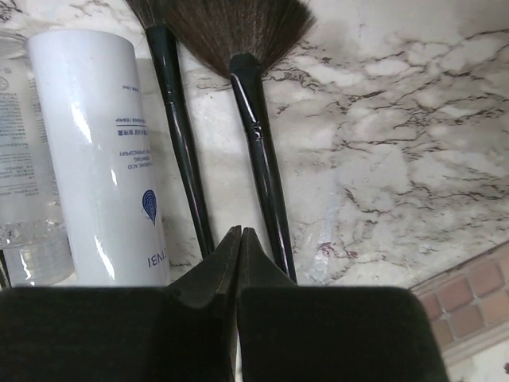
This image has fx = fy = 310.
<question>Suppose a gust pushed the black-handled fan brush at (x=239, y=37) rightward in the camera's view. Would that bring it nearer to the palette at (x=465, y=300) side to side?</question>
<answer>yes</answer>
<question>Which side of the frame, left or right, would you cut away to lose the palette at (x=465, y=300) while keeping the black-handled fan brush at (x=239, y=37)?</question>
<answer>right</answer>
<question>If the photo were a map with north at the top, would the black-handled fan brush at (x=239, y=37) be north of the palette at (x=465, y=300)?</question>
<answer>yes</answer>
